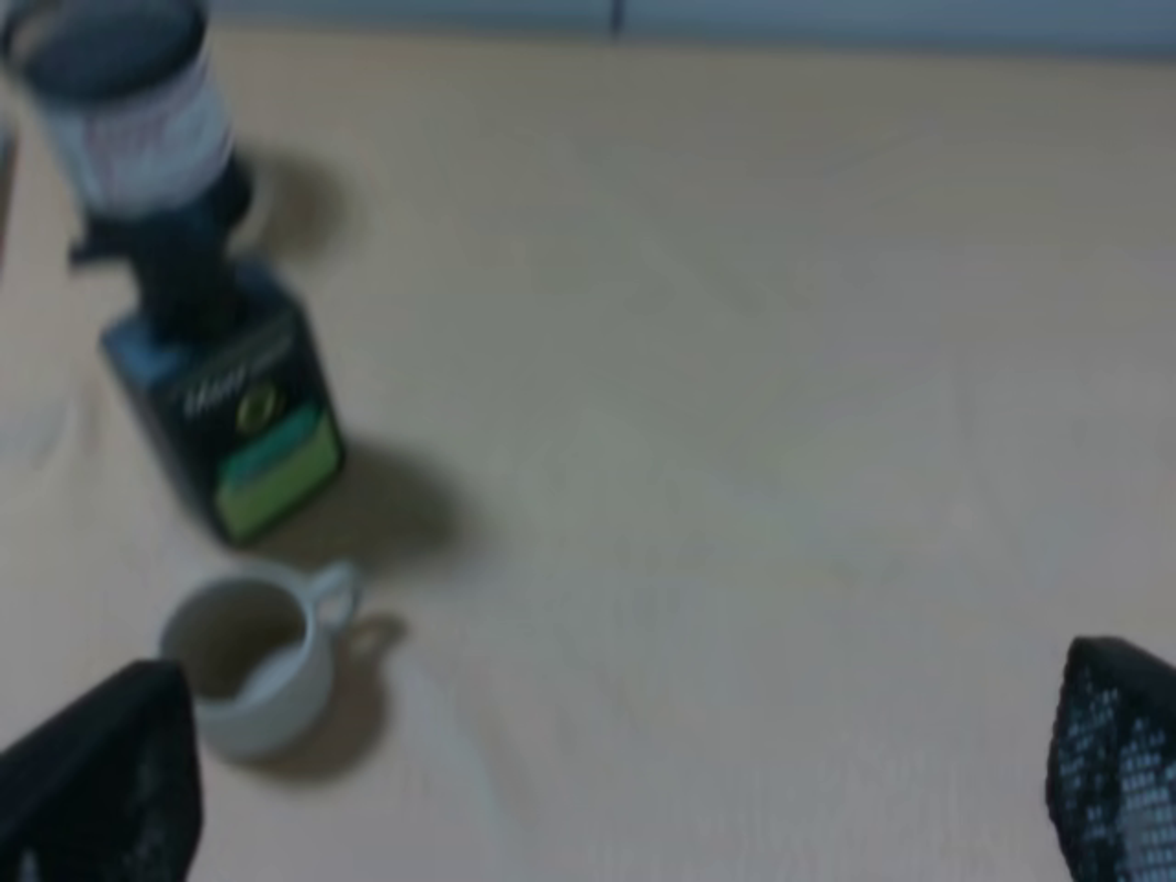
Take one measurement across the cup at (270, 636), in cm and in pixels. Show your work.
Physical size ~ 6.0 cm
Endpoints: (237, 570), (314, 721)
Size in the image = sqrt((314 - 237)**2 + (721 - 570)**2) = 169 px
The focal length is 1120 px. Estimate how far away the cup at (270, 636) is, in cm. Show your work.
Depth = focal length * physical size / size in the image = 1120 * 6.0 / 169 = 39.8 cm
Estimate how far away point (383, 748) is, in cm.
39.7
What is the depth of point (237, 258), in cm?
39.9
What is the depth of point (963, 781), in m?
0.388
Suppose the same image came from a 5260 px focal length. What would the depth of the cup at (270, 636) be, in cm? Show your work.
Depth = focal length * physical size / size in the image = 5260 * 6.0 / 169 = 186.7 cm
